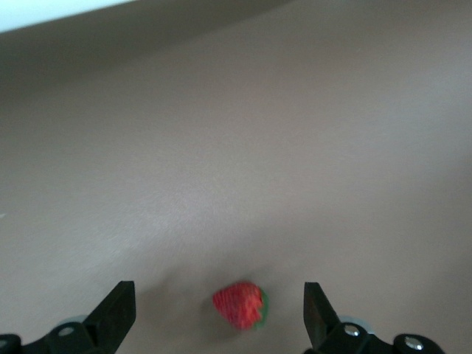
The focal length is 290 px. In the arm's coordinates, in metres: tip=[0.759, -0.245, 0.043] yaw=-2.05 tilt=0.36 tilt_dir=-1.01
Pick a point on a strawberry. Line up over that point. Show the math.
Strawberry: pixel (241, 302)
Spot straight below the gripper: (211, 278)
Error right in the image ≈ 0.020 m
Error up in the image ≈ -0.015 m
Image right, in the arm's axes = (cos(yaw), sin(yaw)) = (cos(-2.05), sin(-2.05)) = (-0.461, -0.887)
Image up, in the arm's axes = (-sin(yaw), cos(yaw)) = (0.887, -0.461)
Move = error right · image right + error up · image up = 0.020 · (-0.461, -0.887) + (-0.015) · (0.887, -0.461) = (-0.023, -0.011) m
New position = tip + move = (0.759, -0.245) + (-0.023, -0.011) = (0.736, -0.256) m
Length of the move = √((-0.023)² + (-0.011)²) = 0.025 m
Already lined up (within 0.02 m)? 0.025 ≥ 0.02, so no
